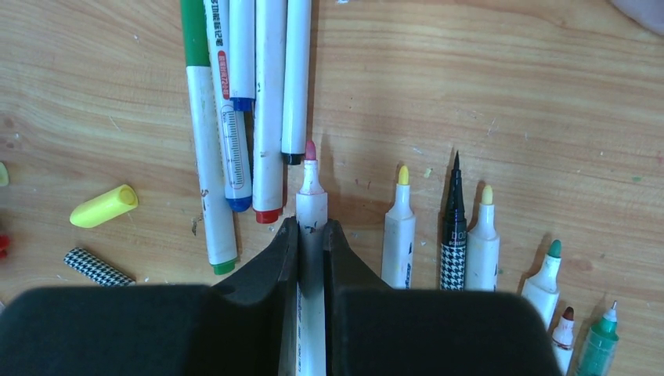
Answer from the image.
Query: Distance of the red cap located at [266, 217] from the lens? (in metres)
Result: 0.146 metres
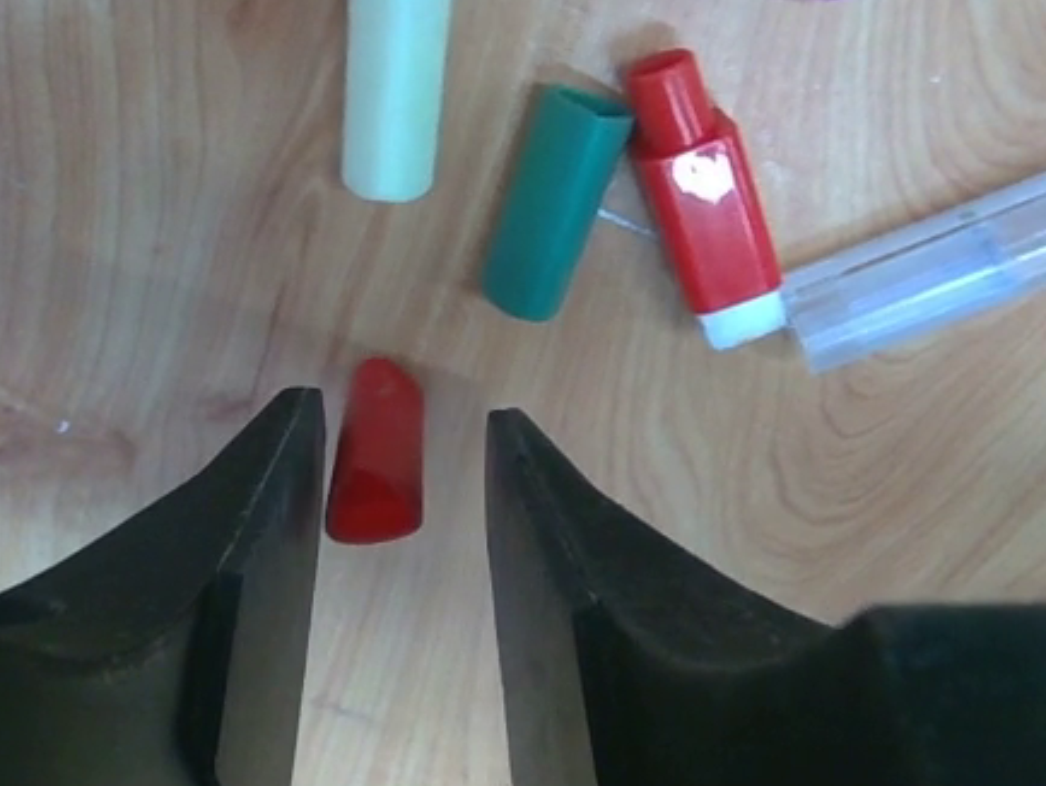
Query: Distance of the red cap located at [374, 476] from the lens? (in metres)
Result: 0.140 metres
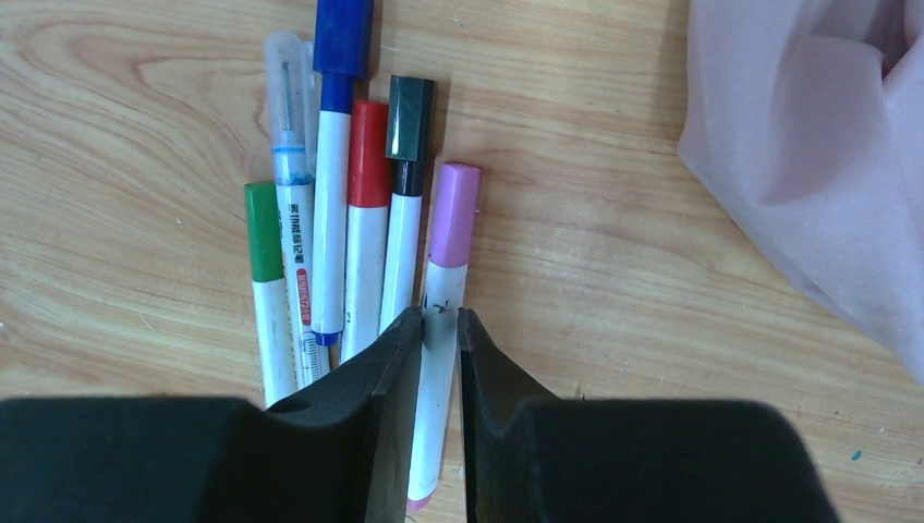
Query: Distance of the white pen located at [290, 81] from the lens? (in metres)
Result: 0.135 metres
